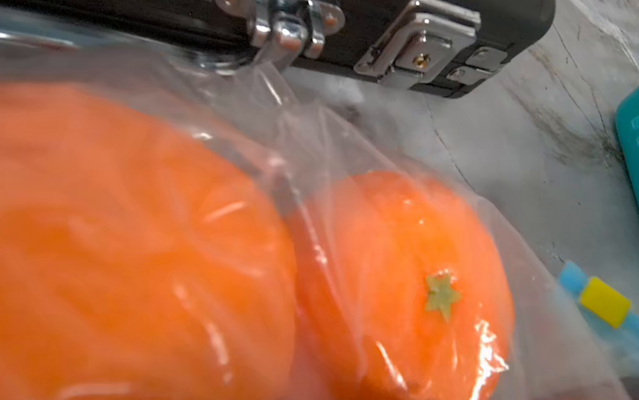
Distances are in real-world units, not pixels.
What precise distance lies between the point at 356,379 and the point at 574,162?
0.611 ft

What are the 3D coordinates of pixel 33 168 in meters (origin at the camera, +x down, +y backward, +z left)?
(-0.005, -0.078, 0.043)

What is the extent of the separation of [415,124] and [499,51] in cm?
4.3

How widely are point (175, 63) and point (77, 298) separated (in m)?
0.080

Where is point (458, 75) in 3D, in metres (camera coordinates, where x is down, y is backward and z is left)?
(-0.045, -0.159, -0.054)

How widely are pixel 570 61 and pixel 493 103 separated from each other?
83 millimetres

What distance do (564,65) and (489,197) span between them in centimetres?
11.1

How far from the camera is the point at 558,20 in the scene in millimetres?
240

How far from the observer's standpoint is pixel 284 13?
0.117m

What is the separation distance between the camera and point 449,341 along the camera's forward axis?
9.7 centimetres

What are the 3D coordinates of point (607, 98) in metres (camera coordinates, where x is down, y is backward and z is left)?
(-0.060, -0.241, -0.181)

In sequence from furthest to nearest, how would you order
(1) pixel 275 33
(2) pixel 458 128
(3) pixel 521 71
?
(3) pixel 521 71
(2) pixel 458 128
(1) pixel 275 33

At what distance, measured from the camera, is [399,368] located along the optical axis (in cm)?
9.0

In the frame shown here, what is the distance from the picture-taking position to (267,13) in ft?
0.378

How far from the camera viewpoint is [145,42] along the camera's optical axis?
0.134 meters

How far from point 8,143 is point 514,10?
13.2 centimetres

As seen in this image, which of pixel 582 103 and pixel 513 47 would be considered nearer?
pixel 513 47

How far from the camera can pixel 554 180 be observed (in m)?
0.202

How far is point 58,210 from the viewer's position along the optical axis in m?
0.074

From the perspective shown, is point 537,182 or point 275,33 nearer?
point 275,33

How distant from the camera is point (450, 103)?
0.609 ft

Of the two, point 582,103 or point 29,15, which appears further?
point 582,103

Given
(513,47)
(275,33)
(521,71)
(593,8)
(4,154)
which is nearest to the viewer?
(4,154)
